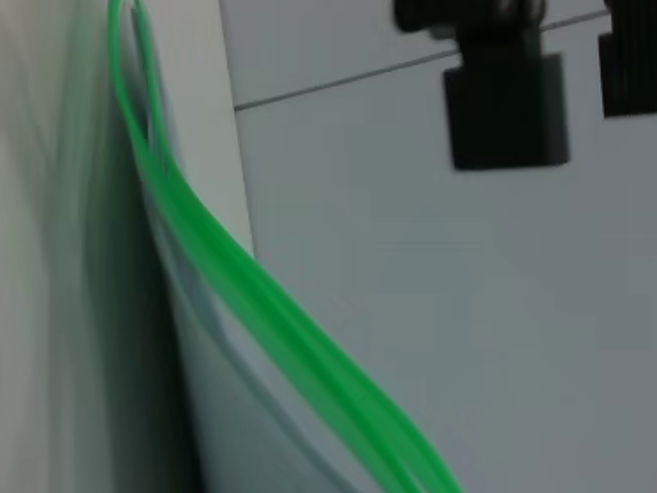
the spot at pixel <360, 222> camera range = 56.2 centimeters
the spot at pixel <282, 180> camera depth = 57.5 centimeters
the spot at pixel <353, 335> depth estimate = 55.3 centimeters
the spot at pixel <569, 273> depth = 53.7 centimeters
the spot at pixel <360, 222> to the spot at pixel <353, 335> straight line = 6.0 centimeters
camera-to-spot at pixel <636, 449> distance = 51.4 centimeters
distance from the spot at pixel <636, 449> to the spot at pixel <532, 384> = 5.6 centimeters
